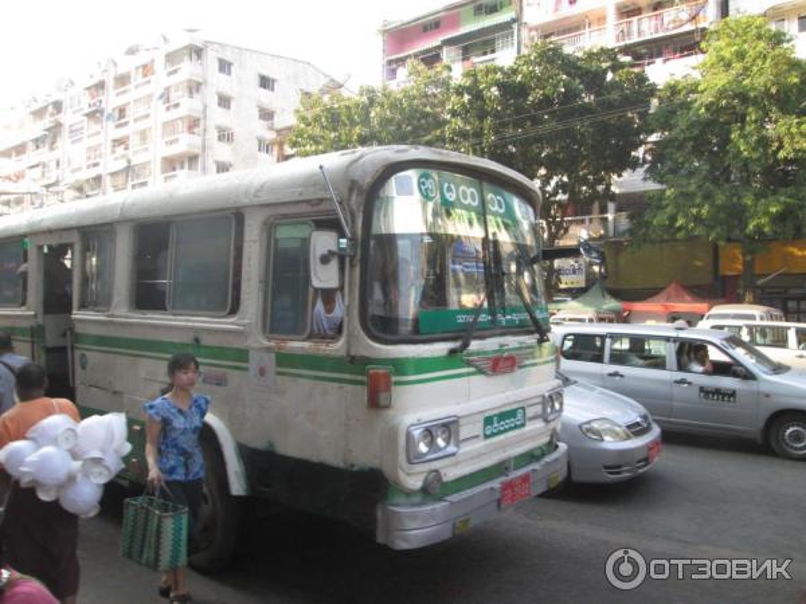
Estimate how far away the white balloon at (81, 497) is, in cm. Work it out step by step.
Endpoints: (60, 490), (99, 507)
Actual size ≈ 19.1 cm
Size in the image = √((99 − 60)² + (507 − 490)²) = 43 px
Focal length ≈ 660 px
Distance = focal length × actual size / size in the image = 660 × 19.1 / 43 = 293.2 cm
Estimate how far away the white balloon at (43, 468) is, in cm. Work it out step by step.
Endpoints: (21, 467), (71, 467)
Actual size ≈ 21.4 cm
Size in the image = 71 − 21 = 50 px
Distance = focal length × actual size / size in the image = 660 × 21.4 / 50 = 282.5 cm
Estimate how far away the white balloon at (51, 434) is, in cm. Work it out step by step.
Endpoints: (25, 437), (76, 437)
Actual size ≈ 22.2 cm
Size in the image = 76 − 25 = 51 px
Distance = focal length × actual size / size in the image = 660 × 22.2 / 51 = 287.3 cm
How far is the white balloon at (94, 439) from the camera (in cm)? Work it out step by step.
Endpoints: (92, 415), (92, 454)
Actual size ≈ 17.3 cm
Size in the image = 454 − 415 = 39 px
Distance = focal length × actual size / size in the image = 660 × 17.3 / 39 = 292.8 cm
